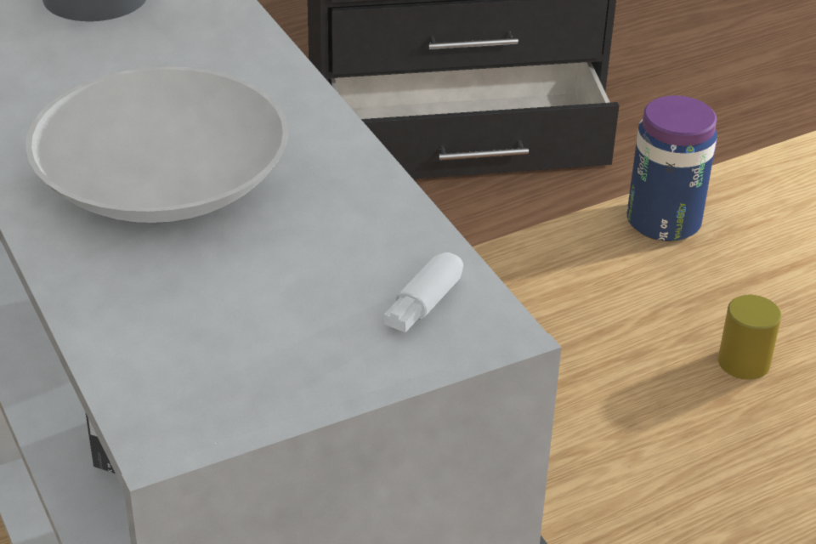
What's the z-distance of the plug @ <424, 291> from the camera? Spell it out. Seventy-four centimetres.
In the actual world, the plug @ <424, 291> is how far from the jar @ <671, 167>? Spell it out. Seventy-nine centimetres.
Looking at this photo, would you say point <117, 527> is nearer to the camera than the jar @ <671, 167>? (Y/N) Y.
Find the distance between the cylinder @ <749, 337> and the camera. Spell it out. One hundred thirty-five centimetres.
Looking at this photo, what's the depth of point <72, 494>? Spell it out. Ninety-five centimetres.
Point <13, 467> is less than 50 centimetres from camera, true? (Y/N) N.
